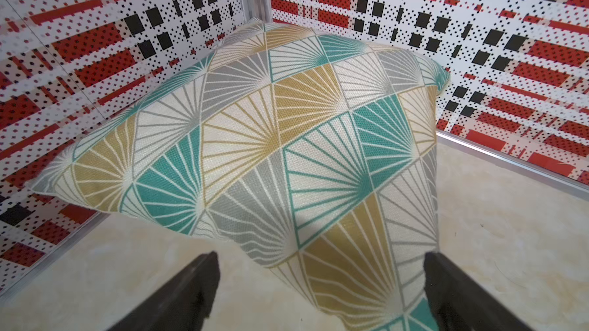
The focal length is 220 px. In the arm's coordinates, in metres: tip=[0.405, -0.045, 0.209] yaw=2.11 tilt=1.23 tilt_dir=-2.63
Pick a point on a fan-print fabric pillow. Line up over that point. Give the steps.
Fan-print fabric pillow: at (277, 150)
Going straight down, the gripper lands at: (303, 326)
Error right in the picture ≈ -0.031 m
Error up in the picture ≈ 0.090 m
Picture right, in the arm's axes = (cos(yaw), sin(yaw)) = (cos(2.11), sin(2.11)) = (-0.513, 0.858)
Picture up, in the arm's axes = (-sin(yaw), cos(yaw)) = (-0.858, -0.513)
Move = error right * picture right + error up * picture up = -0.031 * (-0.513, 0.858) + 0.090 * (-0.858, -0.513) = (-0.061, -0.073) m
New position = tip + move = (0.405, -0.045) + (-0.061, -0.073) = (0.344, -0.118) m
Distance to move = sqrt((-0.061)^2 + (-0.073)^2) = 0.095 m
Lined up to begin with (within 0.02 m)? 0.095 >= 0.02, so no
